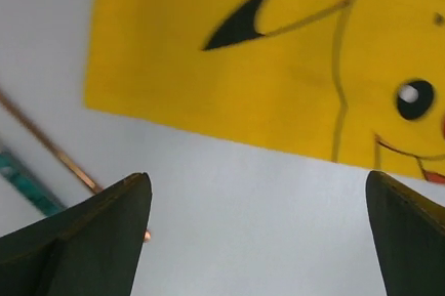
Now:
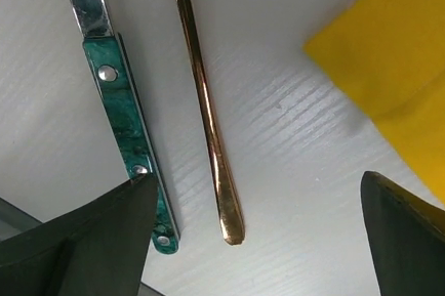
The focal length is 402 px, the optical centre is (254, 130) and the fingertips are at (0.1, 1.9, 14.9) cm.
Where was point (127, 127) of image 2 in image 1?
[34, 193]
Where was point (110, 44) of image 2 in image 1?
[1, 155]
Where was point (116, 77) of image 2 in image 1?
[12, 169]
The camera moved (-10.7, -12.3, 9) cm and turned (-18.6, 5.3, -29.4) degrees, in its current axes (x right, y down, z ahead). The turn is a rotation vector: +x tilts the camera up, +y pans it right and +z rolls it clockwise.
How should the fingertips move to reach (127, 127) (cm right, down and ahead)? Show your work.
Match in image 1: (34, 193)
Lens distortion: small
Corrected for the turn = (34, 193) rotated by (18.6, -5.3, 29.4) degrees = (4, -74)
Parallax in y = -74 − 127 = -201 px
Pixels from centre = -74 − 130 = -204 px
Depth = (focal length × move down − pixels from centre × move ahead) ÷ parallax = (402 × (-12.3) − (-204) × 9) ÷ (-201) = (-4944.6 − (-1836)) ÷ (-201) = -3108.6 ÷ (-201) = 15.5 cm
Right of the camera = (x − centre x) × depth ÷ focal length = (127 − 254) × 15.5 ÷ 402 = -4.9 cm
Down from the camera = (y − centre y) × depth ÷ focal length = (127 − 130) × 15.5 ÷ 402 = -0.1 cm
Offset = (right, down, depth) − fingertips = (-4.9, -0.1, 15.5) − (0.1, 1.9, 14.9) = (-5.0, -2.0, 0.6) cm
Between the fingers? no
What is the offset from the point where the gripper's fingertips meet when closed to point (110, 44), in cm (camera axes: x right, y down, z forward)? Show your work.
Match in image 1: (1, 155)
Lens distortion: small
Corrected for the turn = (1, 155) rotated by (18.6, -5.3, 29.4) degrees = (-20, -138)
Parallax in y = -138 − 44 = -182 px
Pixels from centre = -138 − 130 = -268 px
Depth = (focal length × move down − pixels from centre × move ahead) ÷ parallax = (402 × (-12.3) − (-268) × 9) ÷ (-182) = (-4944.6 − (-2412)) ÷ (-182) = -2532.6 ÷ (-182) = 13.9 cm
Right of the camera = (x − centre x) × depth ÷ focal length = (110 − 254) × 13.9 ÷ 402 = -5.0 cm
Down from the camera = (y − centre y) × depth ÷ focal length = (44 − 130) × 13.9 ÷ 402 = -3.0 cm
Offset = (right, down, depth) − fingertips = (-5.0, -3.0, 13.9) − (0.1, 1.9, 14.9) = (-5.1, -4.9, -1.0) cm
Between the fingers? no
